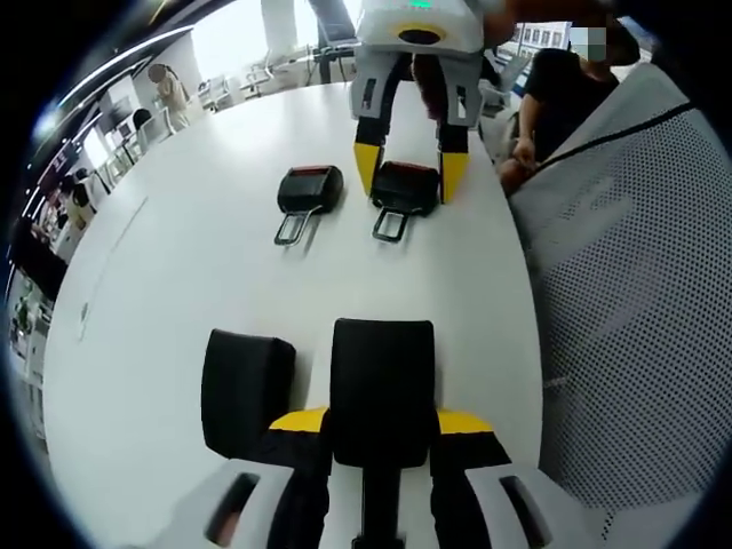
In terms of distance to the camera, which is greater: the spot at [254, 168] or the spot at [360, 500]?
The spot at [254, 168].
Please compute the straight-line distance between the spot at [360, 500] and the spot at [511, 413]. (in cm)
Approx. 10cm.
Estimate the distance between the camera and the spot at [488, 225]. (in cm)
Approx. 19cm.
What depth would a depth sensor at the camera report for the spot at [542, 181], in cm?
Approx. 17cm.
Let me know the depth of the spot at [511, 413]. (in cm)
Approx. 12cm.
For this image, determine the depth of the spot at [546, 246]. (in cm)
Approx. 17cm.
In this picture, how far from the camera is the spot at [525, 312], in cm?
Approx. 15cm.
